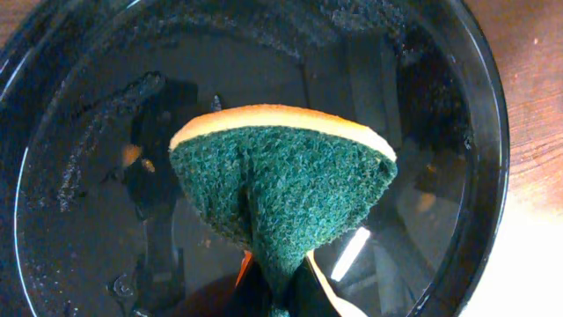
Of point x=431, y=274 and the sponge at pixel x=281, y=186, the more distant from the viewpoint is point x=431, y=274.
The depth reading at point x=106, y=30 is 14 centimetres.
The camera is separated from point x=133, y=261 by 17 centimetres.
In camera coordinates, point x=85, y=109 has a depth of 15 centimetres.
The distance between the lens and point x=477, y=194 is 26 centimetres.
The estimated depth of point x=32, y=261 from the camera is 15 centimetres.
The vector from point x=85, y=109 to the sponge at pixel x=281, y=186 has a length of 13 centimetres.
